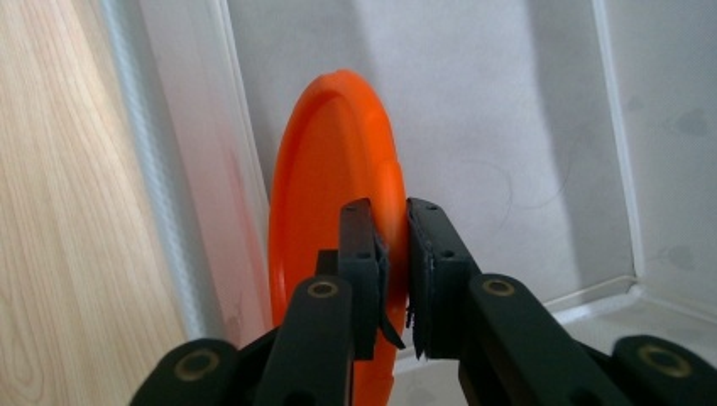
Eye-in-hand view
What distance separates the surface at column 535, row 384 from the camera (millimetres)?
48
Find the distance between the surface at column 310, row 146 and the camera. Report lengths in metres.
0.194
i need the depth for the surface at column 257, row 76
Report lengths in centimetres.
24.7
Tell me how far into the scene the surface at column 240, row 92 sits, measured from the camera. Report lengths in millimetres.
245
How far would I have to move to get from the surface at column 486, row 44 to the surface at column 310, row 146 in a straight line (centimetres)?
16.2
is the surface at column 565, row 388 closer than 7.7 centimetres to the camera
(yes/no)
yes
